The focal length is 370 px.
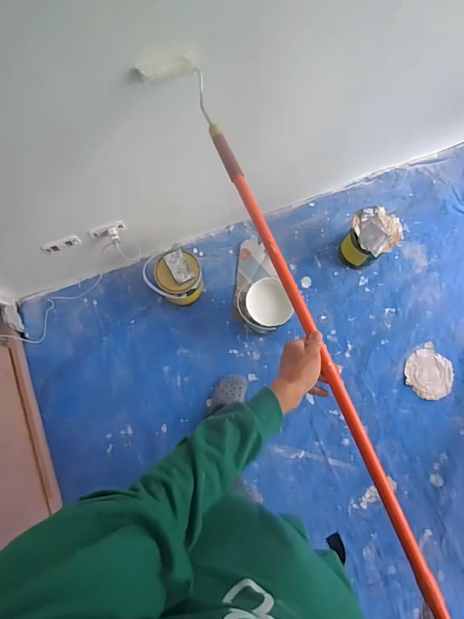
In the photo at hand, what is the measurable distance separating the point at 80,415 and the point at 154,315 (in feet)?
1.464

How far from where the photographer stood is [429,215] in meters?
1.566

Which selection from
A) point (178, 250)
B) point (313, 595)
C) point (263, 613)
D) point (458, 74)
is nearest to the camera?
point (263, 613)

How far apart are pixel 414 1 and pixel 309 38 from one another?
0.371 meters

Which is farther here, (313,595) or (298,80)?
(298,80)

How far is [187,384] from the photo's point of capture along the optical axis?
54.26 inches

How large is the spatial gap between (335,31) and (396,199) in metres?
0.667

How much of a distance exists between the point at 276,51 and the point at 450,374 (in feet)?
4.466

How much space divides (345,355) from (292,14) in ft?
4.027

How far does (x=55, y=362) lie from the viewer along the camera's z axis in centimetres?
137.9

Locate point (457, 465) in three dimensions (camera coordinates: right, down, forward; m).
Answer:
(0.805, 0.557, 1.319)

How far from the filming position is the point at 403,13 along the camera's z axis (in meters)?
1.309

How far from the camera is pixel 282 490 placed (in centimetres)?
130.5

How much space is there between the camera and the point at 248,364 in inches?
55.22

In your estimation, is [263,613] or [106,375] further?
[106,375]

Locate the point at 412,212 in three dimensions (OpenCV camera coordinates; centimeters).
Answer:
(76.4, -41.1, 156.5)

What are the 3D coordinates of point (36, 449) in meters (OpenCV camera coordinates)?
(-0.642, 0.461, 1.214)

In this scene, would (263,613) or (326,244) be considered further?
(326,244)

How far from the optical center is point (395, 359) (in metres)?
1.415

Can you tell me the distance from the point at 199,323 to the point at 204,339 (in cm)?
6.4

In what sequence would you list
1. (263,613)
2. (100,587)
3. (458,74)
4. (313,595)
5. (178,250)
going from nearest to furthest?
1. (100,587)
2. (263,613)
3. (313,595)
4. (178,250)
5. (458,74)

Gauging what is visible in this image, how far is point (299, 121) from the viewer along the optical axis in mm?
1479

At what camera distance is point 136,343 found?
141.0 centimetres
